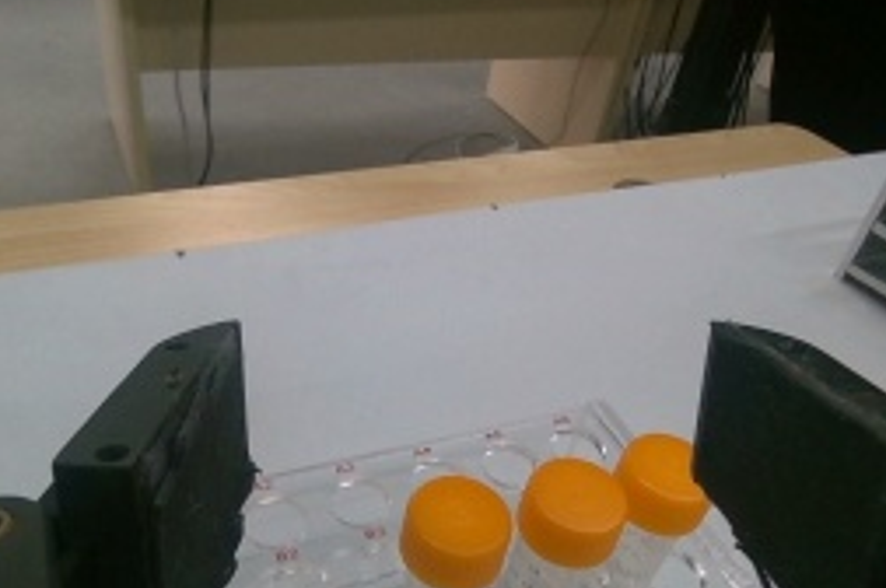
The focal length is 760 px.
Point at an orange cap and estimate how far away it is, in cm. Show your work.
Location: (460, 526)
Edge pixels: (404, 521), (505, 546)
Apparent size = √((505 - 404)² + (546 - 521)²) = 104 px
True size ≈ 2.0 cm
Distance from the camera = focal length · true size / apparent size = 760 · 2.0 / 104 = 14.6 cm
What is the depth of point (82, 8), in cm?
265.6
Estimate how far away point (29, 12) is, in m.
2.59
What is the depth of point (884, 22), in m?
1.22
